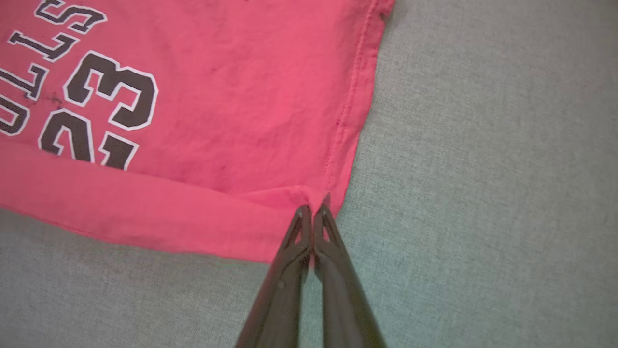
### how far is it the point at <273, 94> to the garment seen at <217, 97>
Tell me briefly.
I'd say 3.9 cm.

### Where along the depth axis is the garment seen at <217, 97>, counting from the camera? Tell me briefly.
Looks like 16.2 cm.

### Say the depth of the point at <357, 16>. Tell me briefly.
About 16.4 cm.

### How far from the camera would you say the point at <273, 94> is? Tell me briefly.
Maybe 16.2 cm.

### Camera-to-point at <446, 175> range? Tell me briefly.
Roughly 15.9 cm.

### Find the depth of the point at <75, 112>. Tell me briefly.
Close to 16.4 cm.

